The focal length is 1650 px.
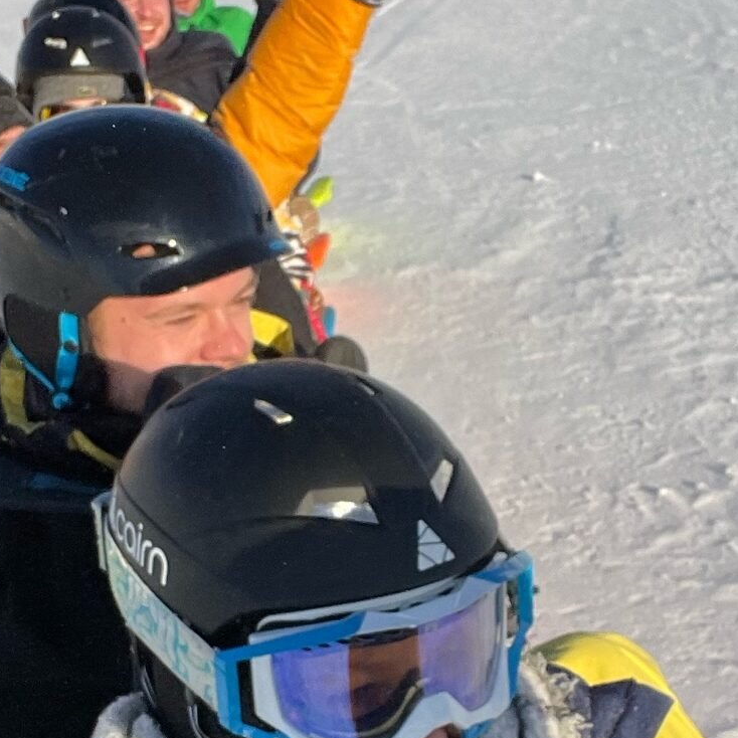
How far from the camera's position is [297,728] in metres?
1.62

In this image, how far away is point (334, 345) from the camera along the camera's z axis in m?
3.41

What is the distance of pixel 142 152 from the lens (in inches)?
109

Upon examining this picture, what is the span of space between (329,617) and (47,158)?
137cm

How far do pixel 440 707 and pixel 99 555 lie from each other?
744mm

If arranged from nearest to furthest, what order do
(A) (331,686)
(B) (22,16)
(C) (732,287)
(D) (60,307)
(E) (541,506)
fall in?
(A) (331,686)
(D) (60,307)
(E) (541,506)
(C) (732,287)
(B) (22,16)

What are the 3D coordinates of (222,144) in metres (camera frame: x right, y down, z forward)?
(-0.25, -0.38, 2.88)

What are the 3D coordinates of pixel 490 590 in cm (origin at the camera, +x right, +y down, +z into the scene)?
(13, 23, 171)

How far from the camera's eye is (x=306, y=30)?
169 inches

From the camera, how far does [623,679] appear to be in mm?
1947

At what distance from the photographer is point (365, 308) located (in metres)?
5.98

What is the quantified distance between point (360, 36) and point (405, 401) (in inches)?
103

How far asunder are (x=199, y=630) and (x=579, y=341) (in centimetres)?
393

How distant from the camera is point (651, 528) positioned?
4299mm

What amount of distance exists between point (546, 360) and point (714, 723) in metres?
2.05

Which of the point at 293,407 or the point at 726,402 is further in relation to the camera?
the point at 726,402

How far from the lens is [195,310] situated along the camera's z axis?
268cm

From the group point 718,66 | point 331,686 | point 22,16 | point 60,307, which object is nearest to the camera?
point 331,686

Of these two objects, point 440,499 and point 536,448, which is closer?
point 440,499

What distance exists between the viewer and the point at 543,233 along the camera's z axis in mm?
6548

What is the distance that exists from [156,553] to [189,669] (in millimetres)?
139

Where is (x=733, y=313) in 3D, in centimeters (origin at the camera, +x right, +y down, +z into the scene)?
(123, -19, 564)

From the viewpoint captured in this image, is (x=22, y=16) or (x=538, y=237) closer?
(x=538, y=237)
